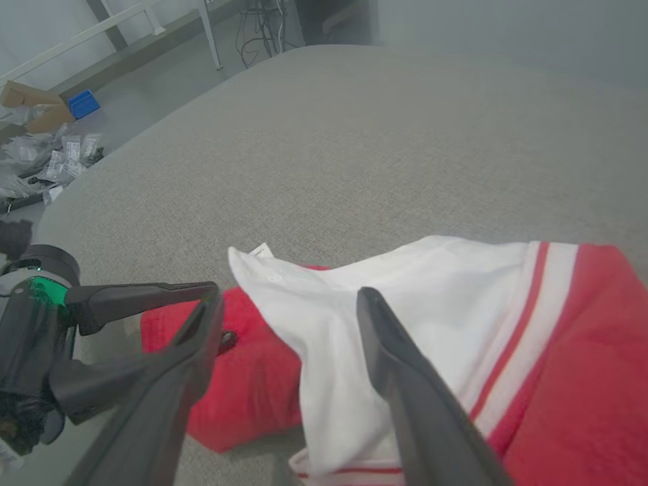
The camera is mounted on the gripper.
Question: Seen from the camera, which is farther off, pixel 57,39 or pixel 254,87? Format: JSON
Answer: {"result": "pixel 57,39"}

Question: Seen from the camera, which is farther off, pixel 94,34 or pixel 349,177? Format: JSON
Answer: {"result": "pixel 94,34"}

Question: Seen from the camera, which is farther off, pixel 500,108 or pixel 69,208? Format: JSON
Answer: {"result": "pixel 69,208"}

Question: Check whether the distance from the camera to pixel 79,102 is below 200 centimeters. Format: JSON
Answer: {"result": true}

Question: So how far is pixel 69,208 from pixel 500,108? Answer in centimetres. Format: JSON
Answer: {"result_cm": 44}

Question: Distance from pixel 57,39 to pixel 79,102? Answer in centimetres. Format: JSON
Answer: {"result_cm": 30}

